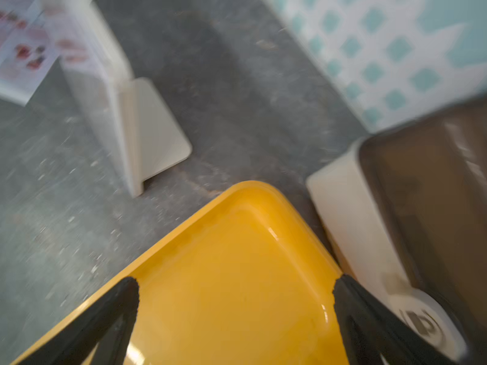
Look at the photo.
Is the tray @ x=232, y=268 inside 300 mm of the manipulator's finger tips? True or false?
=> true
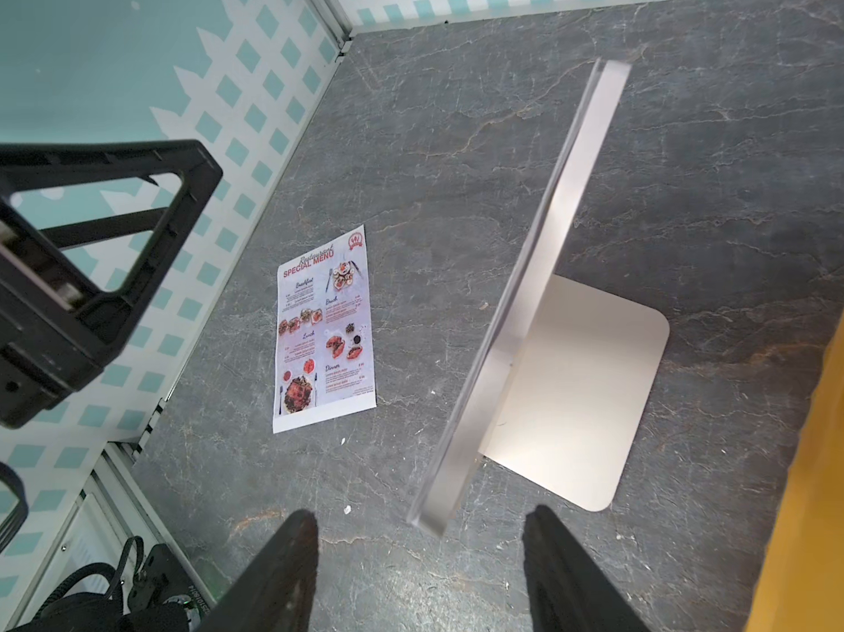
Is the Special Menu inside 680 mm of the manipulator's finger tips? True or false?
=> true
